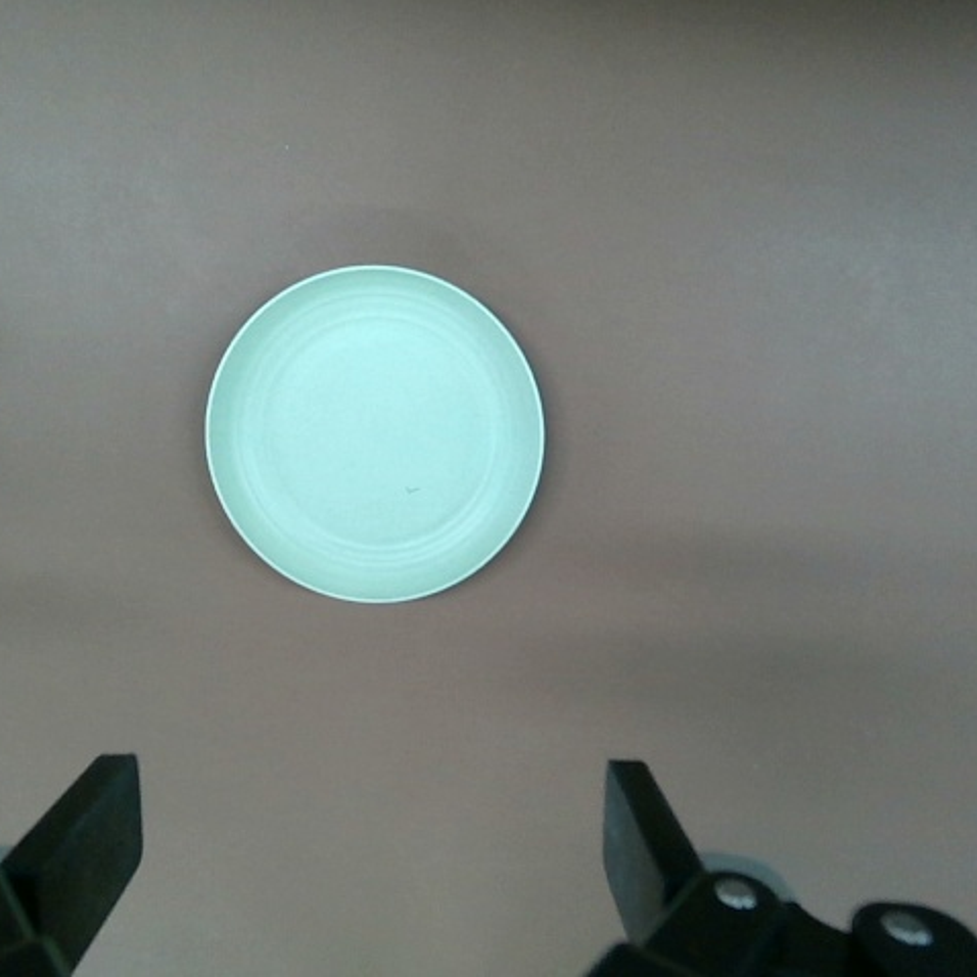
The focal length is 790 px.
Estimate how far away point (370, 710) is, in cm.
58.3
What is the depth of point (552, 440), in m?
0.55
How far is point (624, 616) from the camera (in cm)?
56.7
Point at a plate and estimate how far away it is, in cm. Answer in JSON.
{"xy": [375, 426], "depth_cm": 54.5}
